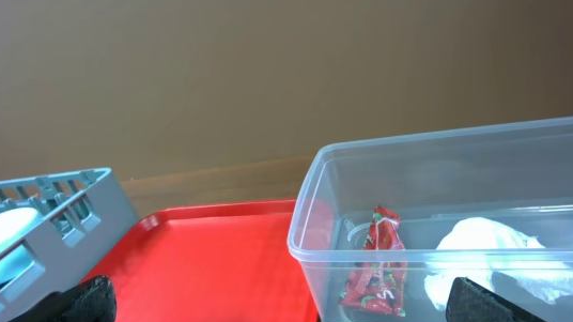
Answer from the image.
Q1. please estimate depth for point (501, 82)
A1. Point (501, 82) appears at a camera distance of 538 mm.

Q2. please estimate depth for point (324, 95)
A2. Point (324, 95) appears at a camera distance of 592 mm.

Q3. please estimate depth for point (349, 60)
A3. Point (349, 60) appears at a camera distance of 561 mm.

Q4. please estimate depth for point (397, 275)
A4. Point (397, 275) appears at a camera distance of 230 mm.

